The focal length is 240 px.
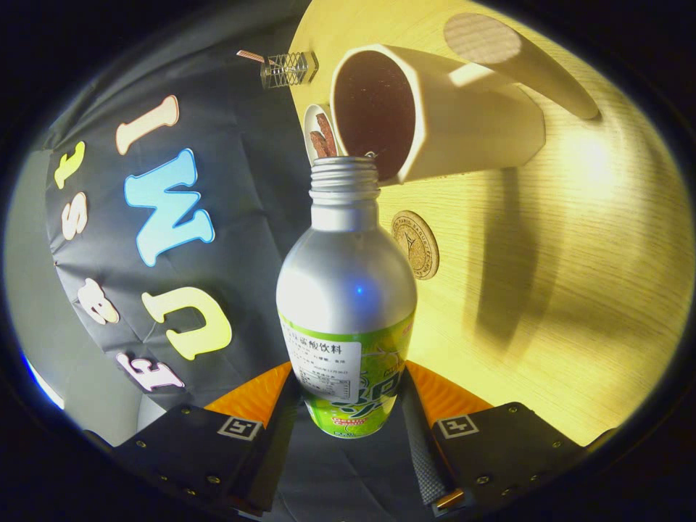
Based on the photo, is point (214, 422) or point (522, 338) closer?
point (214, 422)

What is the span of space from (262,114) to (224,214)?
0.389m

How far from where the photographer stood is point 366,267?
0.279 feet

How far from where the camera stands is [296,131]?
2.072ft

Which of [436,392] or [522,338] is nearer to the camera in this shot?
[436,392]

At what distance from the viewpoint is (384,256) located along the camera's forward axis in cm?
9.0

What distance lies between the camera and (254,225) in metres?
0.669

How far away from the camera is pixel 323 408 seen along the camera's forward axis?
4.32 inches

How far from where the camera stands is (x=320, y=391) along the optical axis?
0.336ft

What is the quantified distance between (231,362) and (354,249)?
0.904m

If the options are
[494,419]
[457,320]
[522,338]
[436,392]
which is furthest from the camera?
[457,320]

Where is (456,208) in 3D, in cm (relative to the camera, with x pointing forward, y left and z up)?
(22.5, -11.3, 6.4)

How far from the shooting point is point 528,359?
0.581 feet

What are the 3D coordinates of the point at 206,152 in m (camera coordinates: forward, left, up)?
(0.565, 0.437, 0.389)

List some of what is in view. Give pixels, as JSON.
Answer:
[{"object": "cream cup", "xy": [453, 123]}, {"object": "wooden table", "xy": [590, 290]}]

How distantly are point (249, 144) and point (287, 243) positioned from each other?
384 mm

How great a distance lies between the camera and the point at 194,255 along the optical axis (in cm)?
63.1

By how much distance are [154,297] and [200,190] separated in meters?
0.444
